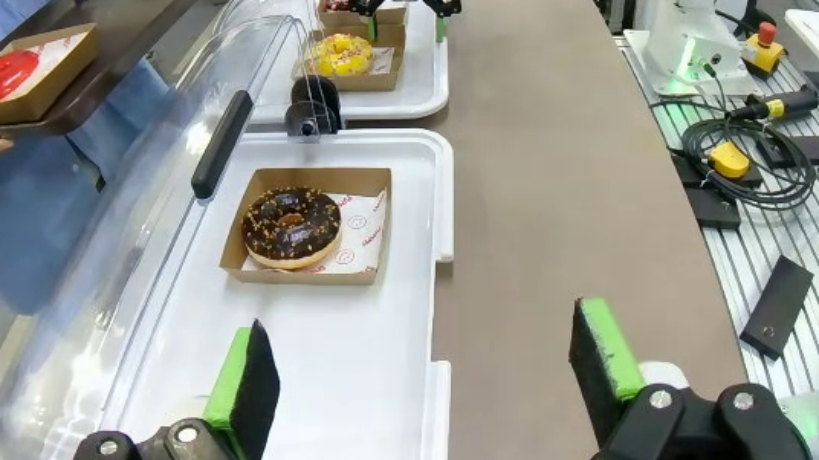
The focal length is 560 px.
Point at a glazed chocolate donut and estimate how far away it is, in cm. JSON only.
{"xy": [289, 228], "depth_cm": 49.8}
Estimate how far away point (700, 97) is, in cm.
86.4
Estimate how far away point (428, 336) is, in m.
0.41
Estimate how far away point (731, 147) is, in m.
0.71
